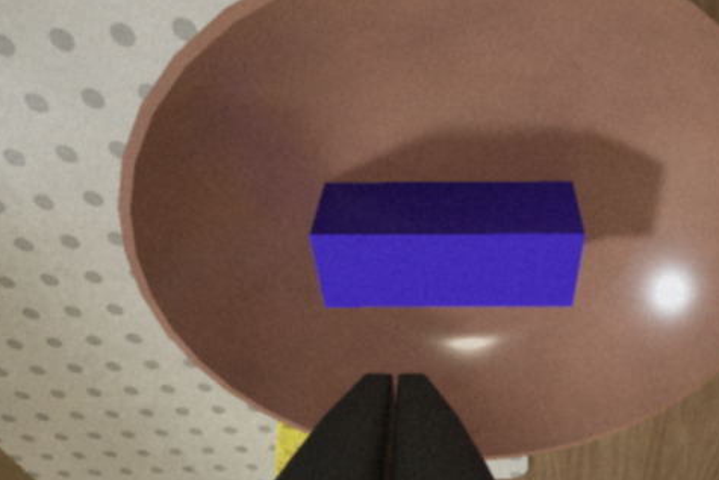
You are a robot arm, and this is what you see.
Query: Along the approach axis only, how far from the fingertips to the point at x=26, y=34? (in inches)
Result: Counting only the direction the gripper points, the point at x=26, y=34 is ahead of the jaw tips by 3.9 in.
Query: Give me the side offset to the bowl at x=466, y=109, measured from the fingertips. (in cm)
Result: The side offset from the fingertips to the bowl at x=466, y=109 works out to 1.5 cm right.
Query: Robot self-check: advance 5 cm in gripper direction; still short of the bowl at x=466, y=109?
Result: yep
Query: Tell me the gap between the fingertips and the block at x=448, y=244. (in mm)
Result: The Euclidean distance from the gripper fingertips to the block at x=448, y=244 is 72 mm.
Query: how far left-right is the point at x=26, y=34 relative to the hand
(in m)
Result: The lateral offset of the point at x=26, y=34 from the gripper fingertips is 0.108 m left.
